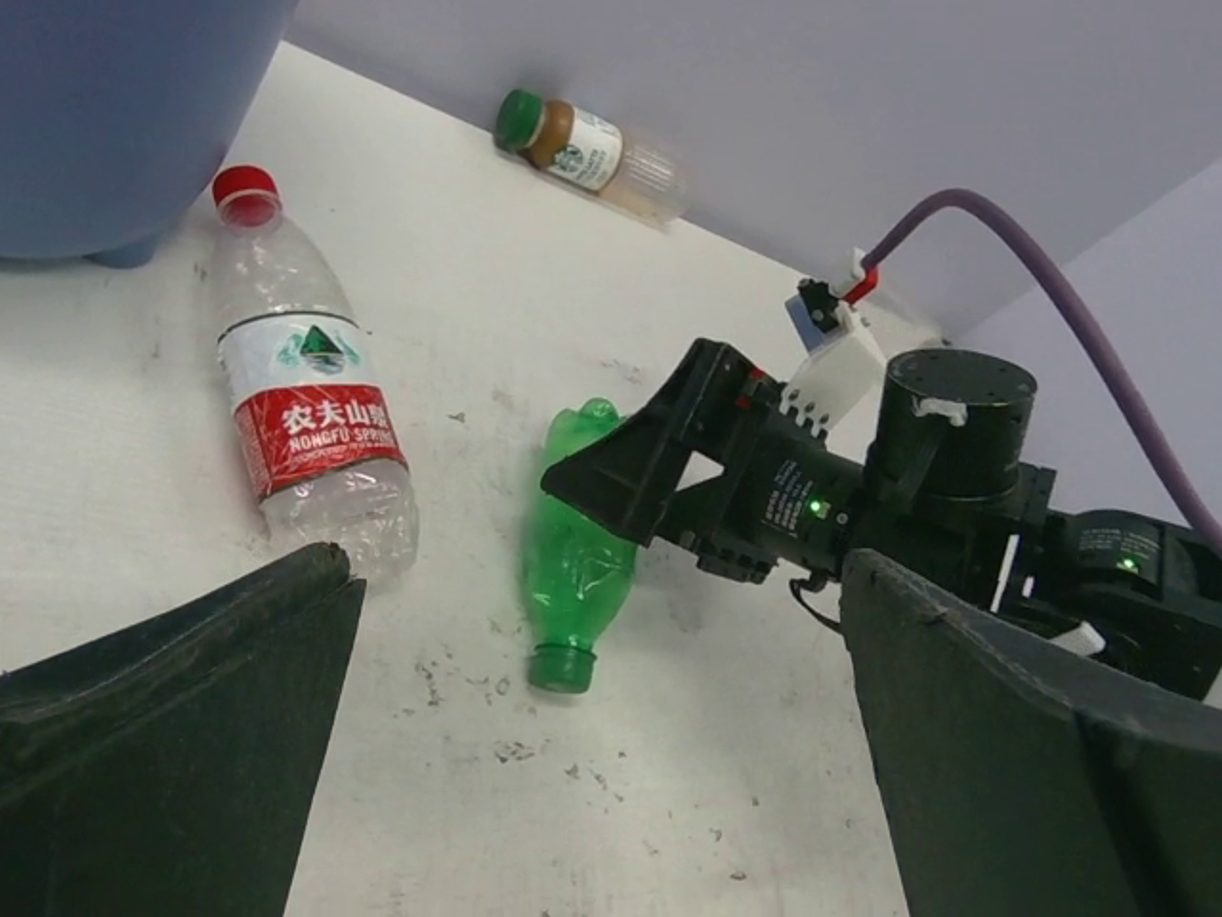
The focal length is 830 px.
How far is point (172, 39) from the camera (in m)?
0.290
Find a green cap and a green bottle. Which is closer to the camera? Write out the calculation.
Green cap: at (522, 106), depth ~ 62.0 cm
Green bottle: at (577, 558), depth ~ 42.9 cm
Compare the depths: 42.9 < 62.0
Answer: green bottle
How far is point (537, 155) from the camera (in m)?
0.640
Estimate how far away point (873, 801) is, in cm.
53.3
